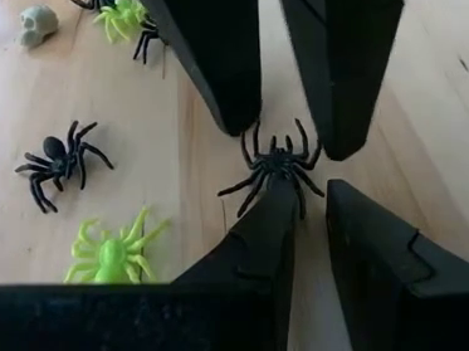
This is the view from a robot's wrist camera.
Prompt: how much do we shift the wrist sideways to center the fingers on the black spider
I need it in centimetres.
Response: 0.9 centimeters to the left, approximately.

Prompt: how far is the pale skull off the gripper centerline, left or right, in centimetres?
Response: Around 11.1 centimeters to the left.

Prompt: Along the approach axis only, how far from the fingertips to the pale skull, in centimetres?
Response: Approx. 8.0 centimeters.

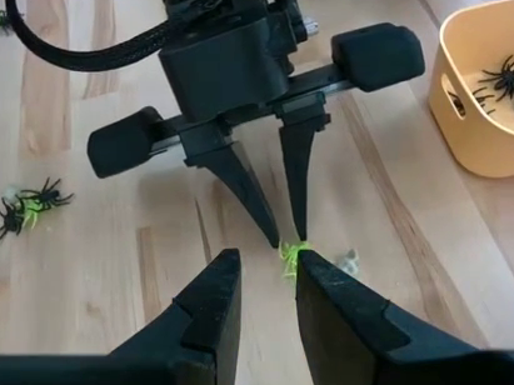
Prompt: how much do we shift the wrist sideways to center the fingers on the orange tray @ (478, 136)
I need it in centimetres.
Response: 12.9 centimeters to the right, approximately.

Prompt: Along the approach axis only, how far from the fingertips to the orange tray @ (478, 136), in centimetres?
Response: Approx. 13.7 centimeters.

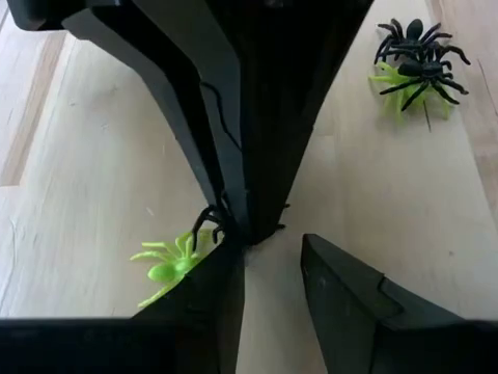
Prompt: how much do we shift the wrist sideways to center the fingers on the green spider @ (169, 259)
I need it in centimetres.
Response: 3.6 centimeters to the left, approximately.

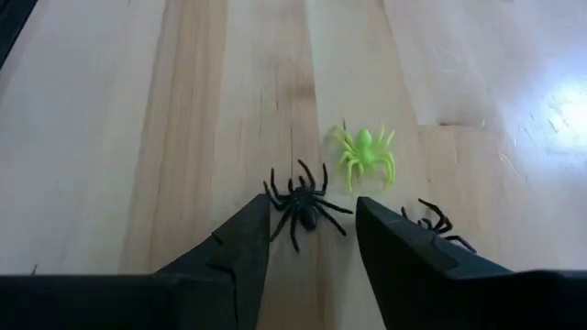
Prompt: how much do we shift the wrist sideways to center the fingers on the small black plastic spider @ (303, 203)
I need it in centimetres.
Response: 0.6 centimeters to the left, approximately.

